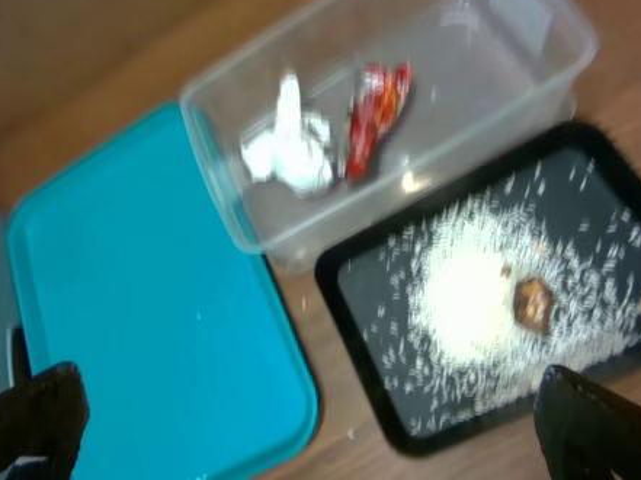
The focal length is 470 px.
If the gripper were to line up with the red wrapper, would it shift left or right? Reply in plain English.
To reach the red wrapper, the hand has to go right.

If you want to line up with the black tray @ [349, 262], is it a left or a right move? Reply in plain English.
For alignment with the black tray, the direction of travel is right.

How far forward is the red wrapper, measured from the fingertips along where the gripper points? Reply in plain English.
The forward distance from the fingertips along the approach axis to the red wrapper is 39.5 centimetres.

How far is the black tray from where the picture was taken? Reply in plain English.
From the lens, the black tray is about 45.3 centimetres away.

